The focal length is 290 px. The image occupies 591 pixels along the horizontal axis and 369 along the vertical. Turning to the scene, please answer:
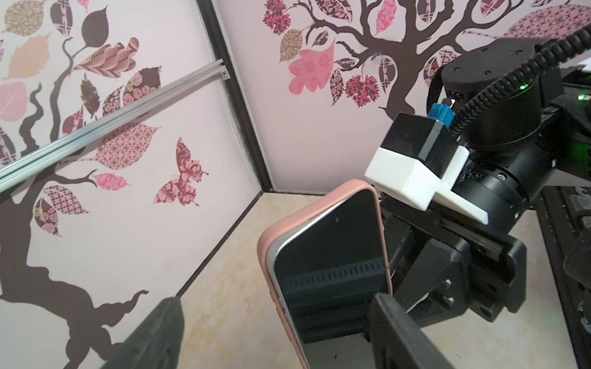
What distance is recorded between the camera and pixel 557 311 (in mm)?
497

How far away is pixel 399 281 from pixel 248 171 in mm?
822

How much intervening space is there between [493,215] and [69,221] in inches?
26.40

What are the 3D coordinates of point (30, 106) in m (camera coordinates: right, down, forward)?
(-0.472, -0.128, 0.469)

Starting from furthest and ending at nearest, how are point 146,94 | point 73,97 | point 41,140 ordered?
point 146,94 > point 73,97 > point 41,140

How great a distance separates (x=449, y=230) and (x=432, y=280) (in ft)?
0.118

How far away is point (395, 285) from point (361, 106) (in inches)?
23.37

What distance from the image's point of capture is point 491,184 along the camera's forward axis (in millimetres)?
236

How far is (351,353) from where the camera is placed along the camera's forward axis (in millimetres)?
213

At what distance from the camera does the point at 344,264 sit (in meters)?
0.174

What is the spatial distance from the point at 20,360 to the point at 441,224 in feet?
2.260

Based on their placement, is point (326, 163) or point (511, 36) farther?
point (326, 163)

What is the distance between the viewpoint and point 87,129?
20.70 inches

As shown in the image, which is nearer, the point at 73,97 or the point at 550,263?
the point at 73,97

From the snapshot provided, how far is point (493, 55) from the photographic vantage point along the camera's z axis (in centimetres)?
22.1

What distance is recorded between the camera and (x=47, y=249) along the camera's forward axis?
52.0 cm

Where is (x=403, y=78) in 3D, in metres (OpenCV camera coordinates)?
(0.253, -0.238, 0.686)

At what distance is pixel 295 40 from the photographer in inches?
29.12

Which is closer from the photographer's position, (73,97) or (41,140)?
(41,140)

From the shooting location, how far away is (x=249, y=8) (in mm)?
744

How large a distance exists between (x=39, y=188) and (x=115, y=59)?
0.943 ft

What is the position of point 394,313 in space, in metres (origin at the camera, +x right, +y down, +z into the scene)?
(0.028, 0.035, 0.093)

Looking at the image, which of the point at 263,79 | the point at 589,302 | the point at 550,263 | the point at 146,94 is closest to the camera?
the point at 589,302
